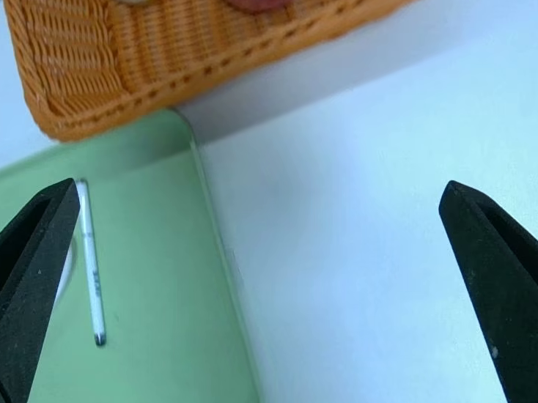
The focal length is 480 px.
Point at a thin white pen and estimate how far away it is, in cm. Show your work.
Pixel: (90, 259)
Endpoints: (82, 180), (101, 346)
Size in the image = sqrt((101 - 82)**2 + (346 - 180)**2) = 167 px
Physical size ~ 13.9 cm
Distance = focal length * physical size / size in the image = 480 * 13.9 / 167 = 40.0 cm
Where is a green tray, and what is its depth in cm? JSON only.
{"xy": [149, 396], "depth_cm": 37.7}
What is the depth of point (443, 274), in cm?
31.0
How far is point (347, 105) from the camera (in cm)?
33.7
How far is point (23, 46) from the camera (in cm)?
33.1
